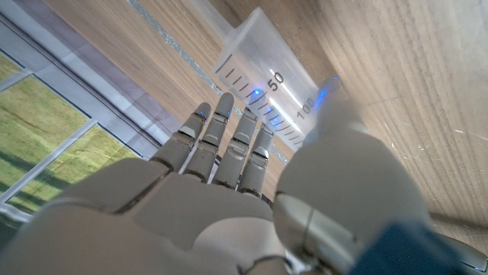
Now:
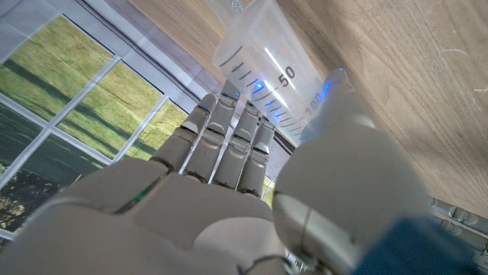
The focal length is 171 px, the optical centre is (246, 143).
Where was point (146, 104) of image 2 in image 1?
[64, 128]
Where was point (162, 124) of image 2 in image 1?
[83, 153]
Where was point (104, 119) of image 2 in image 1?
out of view
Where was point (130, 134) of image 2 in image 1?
[32, 164]
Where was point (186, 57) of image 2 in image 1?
[126, 80]
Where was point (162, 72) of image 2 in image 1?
[92, 93]
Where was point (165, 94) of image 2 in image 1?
[92, 118]
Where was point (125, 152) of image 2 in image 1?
[21, 188]
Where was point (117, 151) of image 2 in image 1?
[6, 187]
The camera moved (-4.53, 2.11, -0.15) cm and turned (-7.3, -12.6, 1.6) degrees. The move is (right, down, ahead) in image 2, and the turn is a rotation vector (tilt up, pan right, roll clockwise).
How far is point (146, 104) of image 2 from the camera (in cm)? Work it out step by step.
Same point in image 1: (64, 128)
Lens distortion: small
Without the rotation = (64, 128) rotated by (7.3, 12.6, -1.6) degrees = (127, 114)
Parallax in x = 127 - 146 = -19 px
Pixels from centre = 127 - 246 = -119 px
Depth = (focal length * move right - pixels from centre * move ahead) / parallax = (171 * (-4.53) - (-119) * (-0.15)) / (-19) = (-774.63 - 17.85) / (-19) = -792.48 / (-19) = 41.7 cm
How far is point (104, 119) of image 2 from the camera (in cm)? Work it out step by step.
Same point in image 1: out of view, so can't triangulate
Depth by eye: about 39.1 cm
